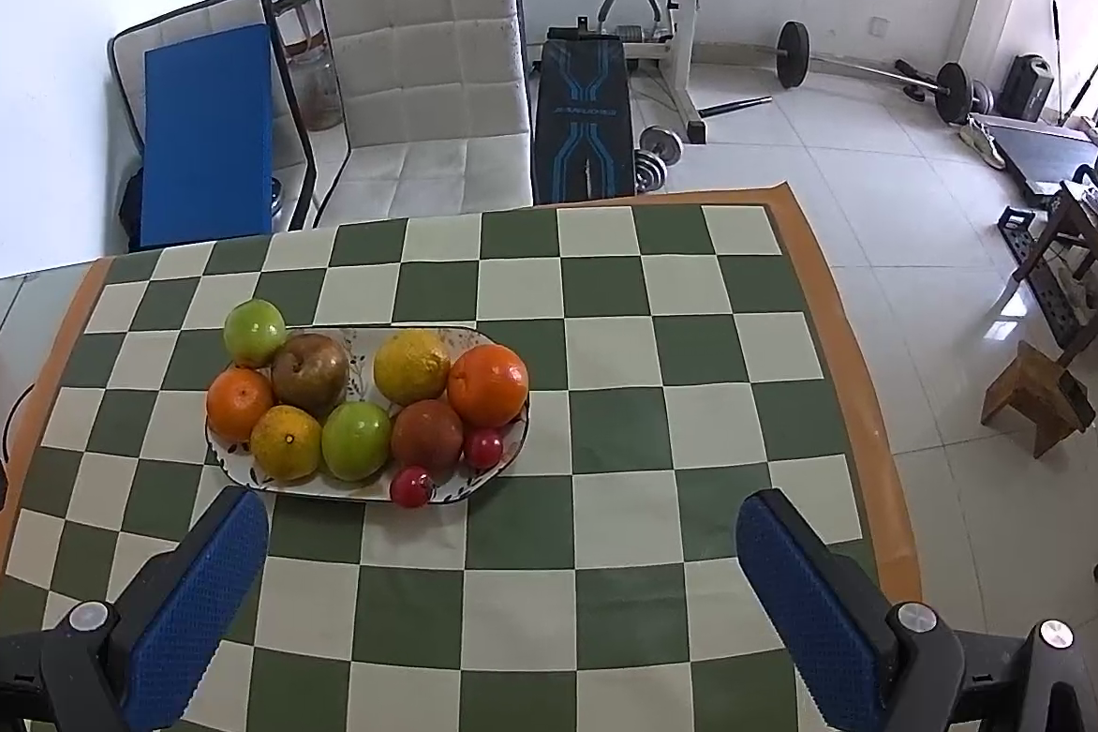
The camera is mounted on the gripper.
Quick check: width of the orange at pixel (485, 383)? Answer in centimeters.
5.9

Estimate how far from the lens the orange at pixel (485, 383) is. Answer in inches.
16.5

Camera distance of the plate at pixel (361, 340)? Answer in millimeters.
500

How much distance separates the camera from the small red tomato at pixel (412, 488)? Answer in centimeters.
38.4

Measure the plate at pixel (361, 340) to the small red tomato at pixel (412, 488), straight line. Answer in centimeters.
16.5

